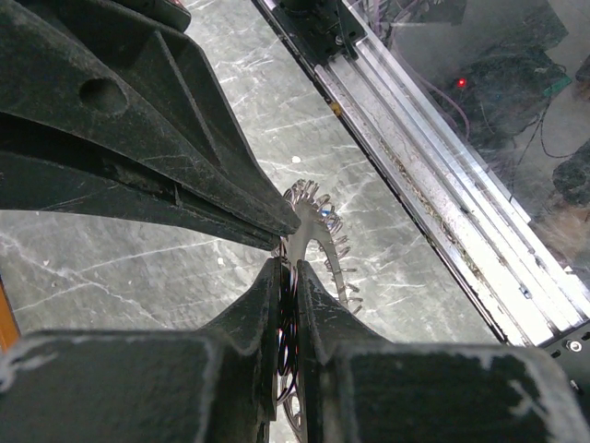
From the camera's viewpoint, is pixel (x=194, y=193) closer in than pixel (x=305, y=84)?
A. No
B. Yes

B

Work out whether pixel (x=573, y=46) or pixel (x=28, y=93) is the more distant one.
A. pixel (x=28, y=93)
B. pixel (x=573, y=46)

B

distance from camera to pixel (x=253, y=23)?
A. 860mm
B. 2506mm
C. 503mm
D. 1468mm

C

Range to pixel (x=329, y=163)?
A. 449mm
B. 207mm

A

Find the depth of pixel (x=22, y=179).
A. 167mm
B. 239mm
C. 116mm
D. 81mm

D

